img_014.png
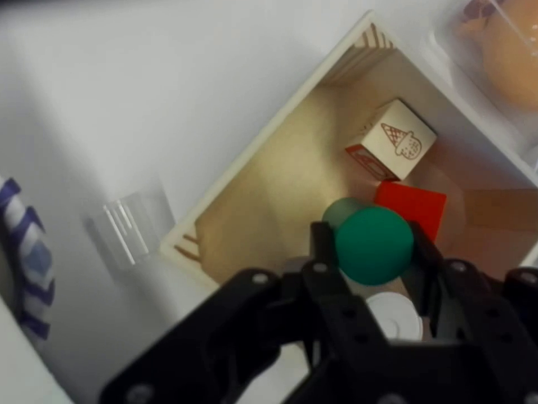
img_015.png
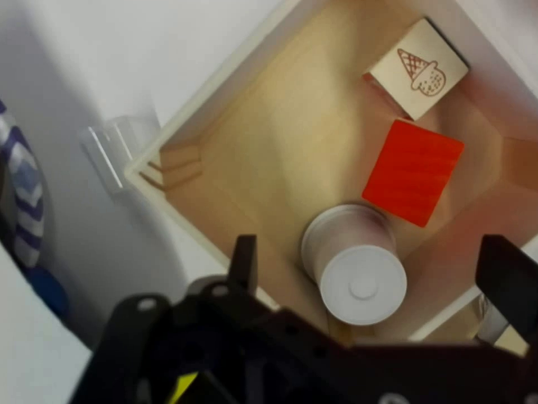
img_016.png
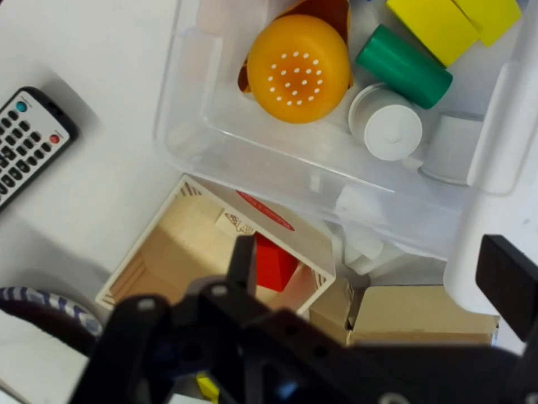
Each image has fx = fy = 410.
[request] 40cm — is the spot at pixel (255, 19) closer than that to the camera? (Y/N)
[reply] Y
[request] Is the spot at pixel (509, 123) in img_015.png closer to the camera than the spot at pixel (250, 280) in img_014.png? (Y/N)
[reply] N
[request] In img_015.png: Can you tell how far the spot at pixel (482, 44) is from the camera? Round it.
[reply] 15cm
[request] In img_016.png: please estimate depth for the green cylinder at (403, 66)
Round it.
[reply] 27cm
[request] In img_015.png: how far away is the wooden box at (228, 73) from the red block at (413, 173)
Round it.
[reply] 9cm
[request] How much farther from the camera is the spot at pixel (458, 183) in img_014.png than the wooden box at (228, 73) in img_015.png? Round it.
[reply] 8cm
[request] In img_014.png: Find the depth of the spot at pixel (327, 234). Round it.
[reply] 15cm
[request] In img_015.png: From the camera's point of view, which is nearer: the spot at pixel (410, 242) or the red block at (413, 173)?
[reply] the red block at (413, 173)
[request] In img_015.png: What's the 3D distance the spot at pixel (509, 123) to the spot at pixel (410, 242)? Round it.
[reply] 8cm
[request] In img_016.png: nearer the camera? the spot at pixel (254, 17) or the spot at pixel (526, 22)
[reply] the spot at pixel (526, 22)
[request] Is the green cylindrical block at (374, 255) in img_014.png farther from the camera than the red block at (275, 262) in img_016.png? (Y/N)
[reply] N
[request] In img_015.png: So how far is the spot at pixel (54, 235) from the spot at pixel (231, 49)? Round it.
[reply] 14cm
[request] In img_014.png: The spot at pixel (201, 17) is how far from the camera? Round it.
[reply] 23cm
